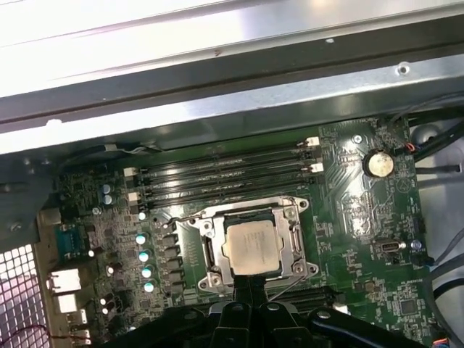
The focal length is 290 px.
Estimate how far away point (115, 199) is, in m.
0.248
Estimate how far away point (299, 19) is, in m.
0.262
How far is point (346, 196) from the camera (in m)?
0.239
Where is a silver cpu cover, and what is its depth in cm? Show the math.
Location: (251, 237)
Endpoints: (204, 252), (301, 237)
Size in the image = √((301 - 204)² + (252 - 237)²) = 98 px
True size ≈ 8.1 cm
Distance = focal length × true size / size in the image = 290 × 8.1 / 98 = 24.0 cm
